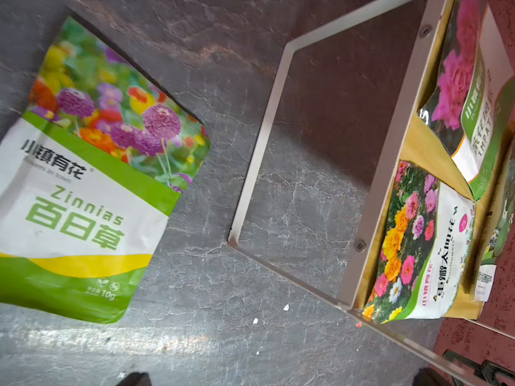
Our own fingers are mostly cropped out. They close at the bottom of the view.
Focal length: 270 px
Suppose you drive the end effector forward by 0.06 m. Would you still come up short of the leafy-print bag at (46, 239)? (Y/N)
Y
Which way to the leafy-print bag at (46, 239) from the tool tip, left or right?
left
